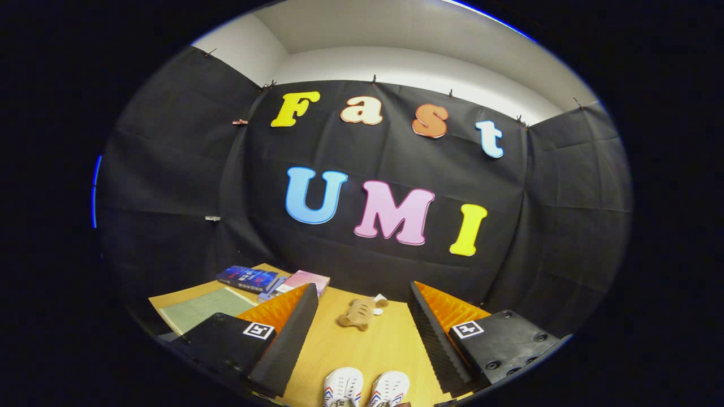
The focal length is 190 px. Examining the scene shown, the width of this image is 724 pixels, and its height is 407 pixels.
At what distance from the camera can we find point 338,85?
0.956 metres

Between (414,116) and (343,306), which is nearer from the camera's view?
(343,306)

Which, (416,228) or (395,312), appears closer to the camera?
(395,312)

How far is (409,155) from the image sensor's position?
2.863ft

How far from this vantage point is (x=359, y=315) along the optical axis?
0.560 meters

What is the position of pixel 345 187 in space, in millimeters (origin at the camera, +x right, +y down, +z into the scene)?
(-109, -136, 921)

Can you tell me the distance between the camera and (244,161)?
1.043 m

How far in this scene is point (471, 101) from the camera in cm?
83.3

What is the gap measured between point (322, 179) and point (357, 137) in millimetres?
324

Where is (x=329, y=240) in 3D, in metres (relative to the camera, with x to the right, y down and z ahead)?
(-0.195, 0.174, 0.925)

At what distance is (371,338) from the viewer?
47.4 centimetres

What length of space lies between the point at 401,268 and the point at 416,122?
877mm

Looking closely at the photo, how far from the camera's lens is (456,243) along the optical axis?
33.81 inches

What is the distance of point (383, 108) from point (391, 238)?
2.677 ft

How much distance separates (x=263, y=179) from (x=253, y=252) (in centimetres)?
55.4

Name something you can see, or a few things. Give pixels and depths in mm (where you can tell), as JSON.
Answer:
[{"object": "blue book", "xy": [249, 277], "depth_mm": 624}, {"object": "green mat", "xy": [201, 308]}, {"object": "small tan plush toy", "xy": [358, 312], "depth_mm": 574}, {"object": "wooden table", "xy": [362, 345], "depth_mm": 437}, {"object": "pink book", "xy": [305, 280]}]

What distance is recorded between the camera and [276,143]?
3.318 feet
